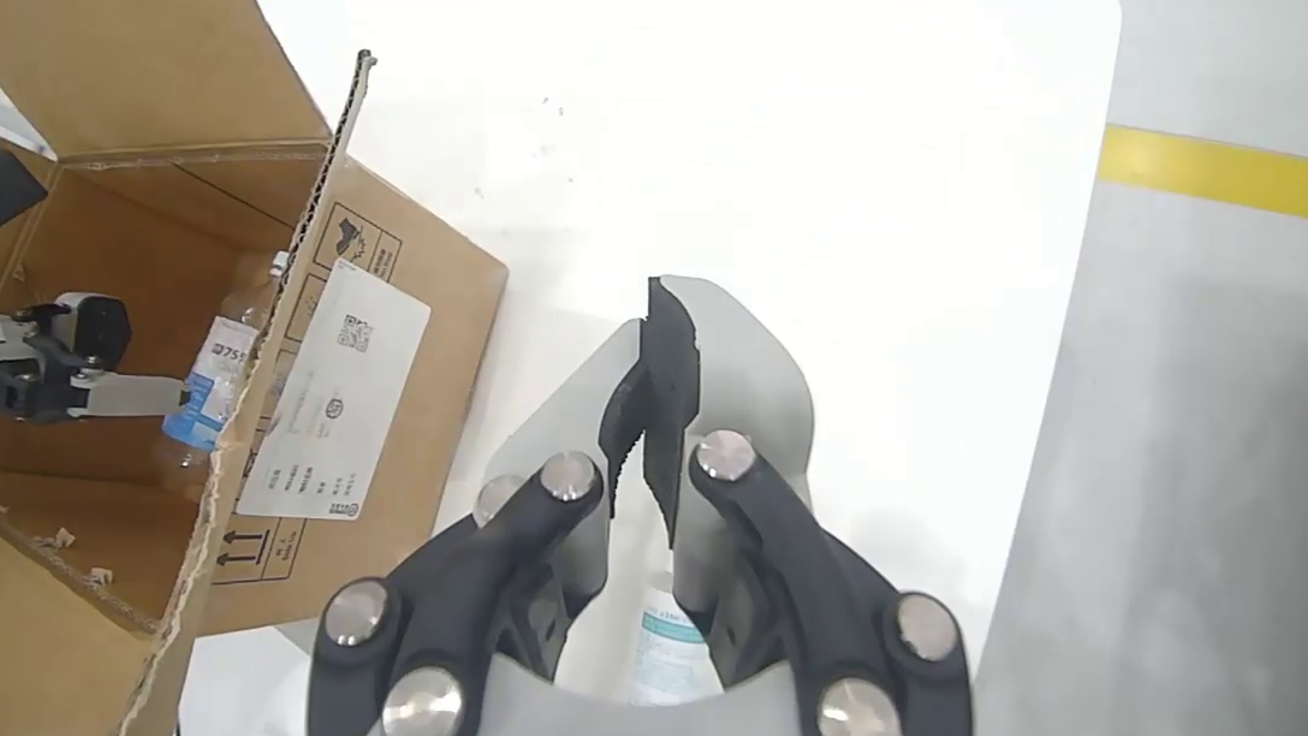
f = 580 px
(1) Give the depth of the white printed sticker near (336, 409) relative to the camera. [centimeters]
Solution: Roughly 29.6 centimeters.
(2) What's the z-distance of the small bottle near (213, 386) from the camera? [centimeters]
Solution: Estimated at 40.9 centimeters.
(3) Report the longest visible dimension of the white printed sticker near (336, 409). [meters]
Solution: About 0.125 meters.
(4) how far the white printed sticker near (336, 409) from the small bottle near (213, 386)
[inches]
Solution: I get 7.5 inches.
